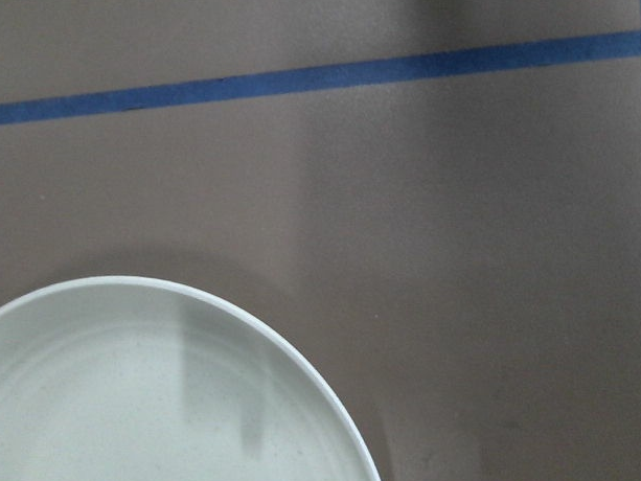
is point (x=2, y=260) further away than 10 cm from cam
yes
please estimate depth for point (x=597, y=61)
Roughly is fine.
Point (x=597, y=61) is at a depth of 18 cm.
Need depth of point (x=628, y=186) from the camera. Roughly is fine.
The range from the camera to point (x=628, y=186) is 18 cm.
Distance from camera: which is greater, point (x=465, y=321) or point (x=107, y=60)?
Between point (x=465, y=321) and point (x=107, y=60), the greater distance from the camera belongs to point (x=107, y=60).
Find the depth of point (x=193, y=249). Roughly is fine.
Relative to the camera, point (x=193, y=249) sits at a depth of 20 cm.
